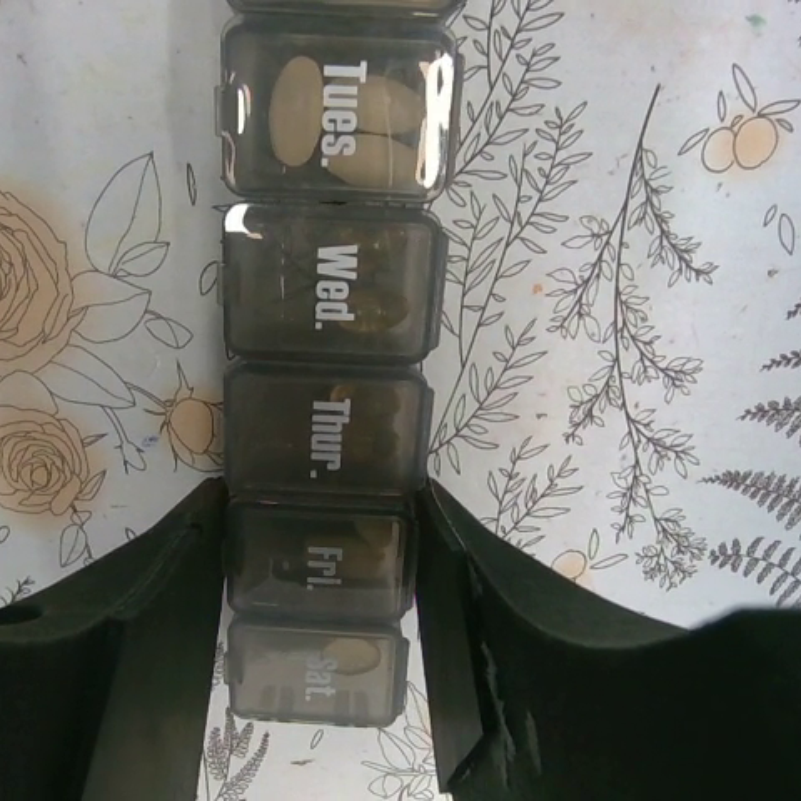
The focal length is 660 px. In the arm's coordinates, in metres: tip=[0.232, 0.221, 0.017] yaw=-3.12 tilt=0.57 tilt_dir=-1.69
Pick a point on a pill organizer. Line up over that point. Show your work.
Pill organizer: pixel (324, 282)
Spot straight below the gripper: (321, 492)
Gap right in the image ≈ -0.001 m
Gap up in the image ≈ 0.049 m
Image right, in the arm's axes = (cos(yaw), sin(yaw)) = (cos(-3.12), sin(-3.12)) = (-1.000, -0.022)
Image up, in the arm's axes = (-sin(yaw), cos(yaw)) = (0.022, -1.000)
Move = gap right × image right + gap up × image up = -0.001 × (-1.000, -0.022) + 0.049 × (0.022, -1.000) = (0.002, -0.049) m
Goal = tip + move = (0.232, 0.221) + (0.002, -0.049) = (0.234, 0.172) m
Distance to move = √(0.002² + (-0.049)²) = 0.049 m
Lined up before the move (within 0.02 m)? 0.049 ≥ 0.02, so no
